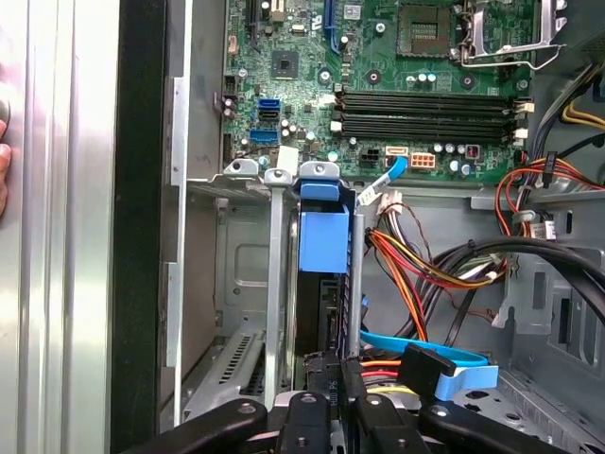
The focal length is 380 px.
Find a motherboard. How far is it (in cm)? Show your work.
Pixel: (355, 84)
Edge pixels: (223, 82), (527, 94)
Size in the image = √((527 - 223)² + (94 - 82)²) = 304 px
Physical size ≈ 24.3 cm
Distance from the camera = focal length × physical size / size in the image = 380 × 24.3 / 304 = 30.4 cm
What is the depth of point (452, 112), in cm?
29.3
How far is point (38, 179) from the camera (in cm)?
32.7
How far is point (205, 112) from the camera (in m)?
0.263
